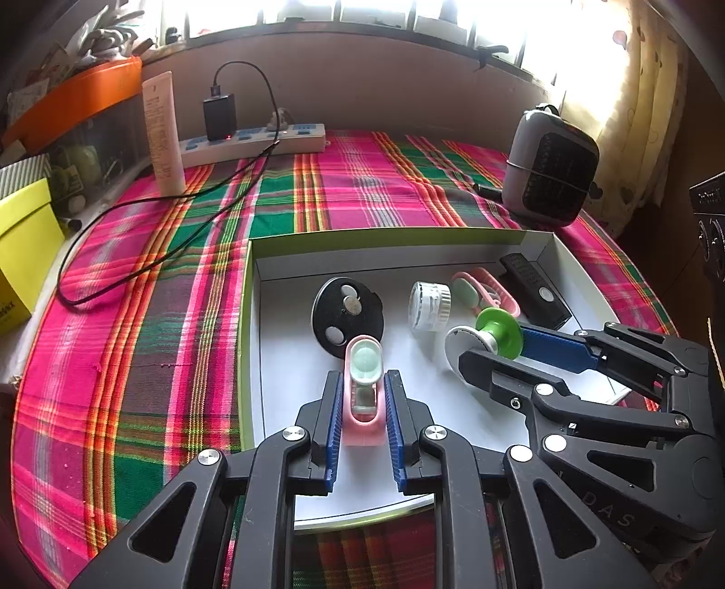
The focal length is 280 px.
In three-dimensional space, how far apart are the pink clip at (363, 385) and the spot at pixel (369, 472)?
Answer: It comes to 4.2 centimeters.
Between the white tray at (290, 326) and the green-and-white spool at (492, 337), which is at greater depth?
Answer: Farther: the white tray
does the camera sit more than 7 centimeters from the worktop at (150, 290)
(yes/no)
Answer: yes
